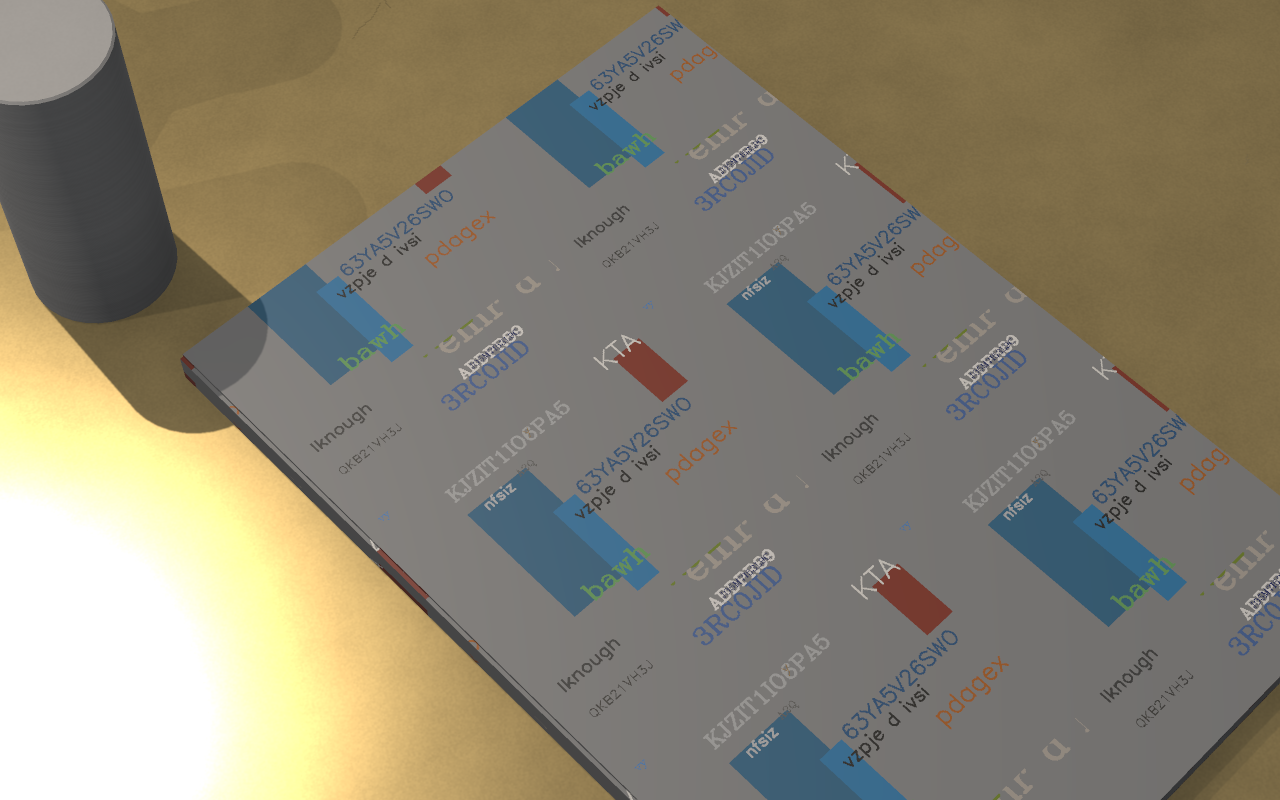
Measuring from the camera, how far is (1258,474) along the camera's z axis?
55.9cm

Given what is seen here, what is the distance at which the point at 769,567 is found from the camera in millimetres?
533

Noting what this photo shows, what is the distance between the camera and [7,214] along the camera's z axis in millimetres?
550

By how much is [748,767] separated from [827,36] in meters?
0.222

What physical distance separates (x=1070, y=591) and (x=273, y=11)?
0.273 meters

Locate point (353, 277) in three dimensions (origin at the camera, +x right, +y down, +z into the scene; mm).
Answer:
(-72, -31, 575)

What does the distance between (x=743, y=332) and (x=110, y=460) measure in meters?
0.159

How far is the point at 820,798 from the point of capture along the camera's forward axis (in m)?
0.503

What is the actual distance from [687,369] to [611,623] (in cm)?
7.2

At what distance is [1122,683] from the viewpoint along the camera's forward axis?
51.9 cm

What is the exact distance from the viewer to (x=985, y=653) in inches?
20.57

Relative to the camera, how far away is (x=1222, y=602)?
1.739 ft

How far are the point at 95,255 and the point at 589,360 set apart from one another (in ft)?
0.402

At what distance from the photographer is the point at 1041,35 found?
2.073ft

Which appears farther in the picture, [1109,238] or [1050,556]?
[1109,238]

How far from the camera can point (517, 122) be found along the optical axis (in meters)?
0.602

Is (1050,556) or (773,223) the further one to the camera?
(773,223)

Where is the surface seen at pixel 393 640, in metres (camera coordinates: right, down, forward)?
(-0.058, 0.056, 0.533)

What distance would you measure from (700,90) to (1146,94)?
0.402ft

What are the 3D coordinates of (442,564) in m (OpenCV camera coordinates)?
(-0.046, 0.038, 0.533)
